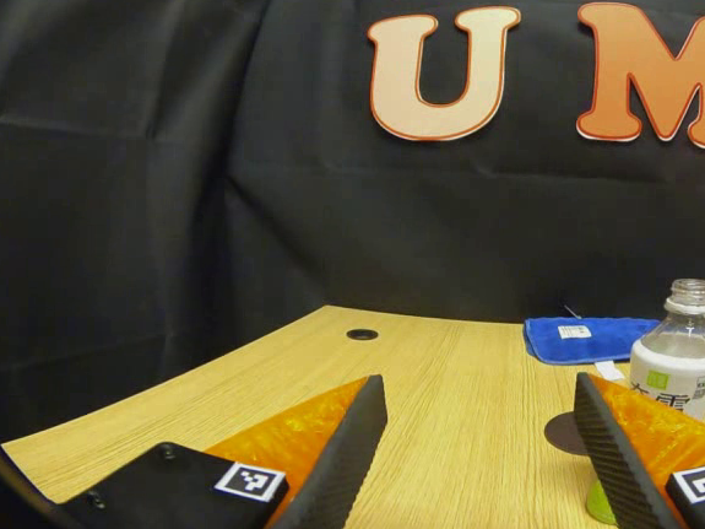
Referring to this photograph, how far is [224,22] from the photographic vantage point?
72.7 cm

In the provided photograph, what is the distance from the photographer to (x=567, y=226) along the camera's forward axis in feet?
1.809

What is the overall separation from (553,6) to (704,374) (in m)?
0.706

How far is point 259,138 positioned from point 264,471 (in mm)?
794

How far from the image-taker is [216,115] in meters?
0.782

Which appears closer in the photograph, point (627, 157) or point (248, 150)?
point (627, 157)

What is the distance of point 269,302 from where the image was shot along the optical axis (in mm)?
853

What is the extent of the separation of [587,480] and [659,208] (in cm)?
52.2

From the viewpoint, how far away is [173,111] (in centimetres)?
70.9

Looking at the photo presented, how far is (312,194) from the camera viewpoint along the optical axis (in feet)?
2.424

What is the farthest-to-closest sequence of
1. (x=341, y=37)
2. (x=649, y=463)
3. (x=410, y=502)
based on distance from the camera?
(x=341, y=37) → (x=410, y=502) → (x=649, y=463)

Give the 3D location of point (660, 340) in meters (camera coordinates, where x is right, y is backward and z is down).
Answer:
(0.162, -0.163, 0.055)

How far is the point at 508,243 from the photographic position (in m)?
0.593

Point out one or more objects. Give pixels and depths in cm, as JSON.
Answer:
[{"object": "table", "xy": [455, 503], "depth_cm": 21.7}]

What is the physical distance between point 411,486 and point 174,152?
30.07 inches

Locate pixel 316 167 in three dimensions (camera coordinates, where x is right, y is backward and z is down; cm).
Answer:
(-7.4, -72.9, -20.4)

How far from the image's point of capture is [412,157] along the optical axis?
0.643 meters

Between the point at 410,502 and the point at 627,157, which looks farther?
the point at 627,157
